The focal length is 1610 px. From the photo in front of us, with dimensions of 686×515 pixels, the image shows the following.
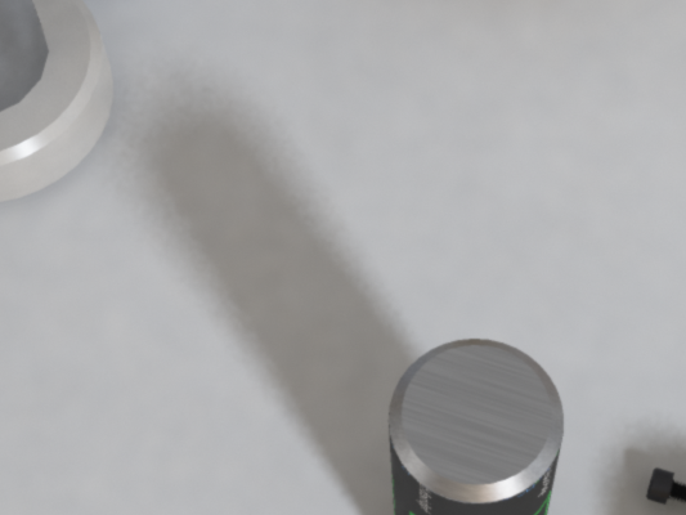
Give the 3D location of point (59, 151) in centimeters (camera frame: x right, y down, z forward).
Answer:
(-11.6, -4.4, 66.4)

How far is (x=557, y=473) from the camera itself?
61.2cm

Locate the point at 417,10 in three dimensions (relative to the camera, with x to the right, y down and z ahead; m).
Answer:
(0.033, -0.110, 0.714)

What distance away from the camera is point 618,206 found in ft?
2.178

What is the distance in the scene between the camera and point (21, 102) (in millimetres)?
660

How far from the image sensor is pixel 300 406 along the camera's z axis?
63.0 cm

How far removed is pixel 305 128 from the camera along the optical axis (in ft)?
2.260

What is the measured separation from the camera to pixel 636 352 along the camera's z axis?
633 millimetres

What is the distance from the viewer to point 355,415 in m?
0.627

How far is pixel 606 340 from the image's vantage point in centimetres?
63.6

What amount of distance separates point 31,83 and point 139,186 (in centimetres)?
6.2
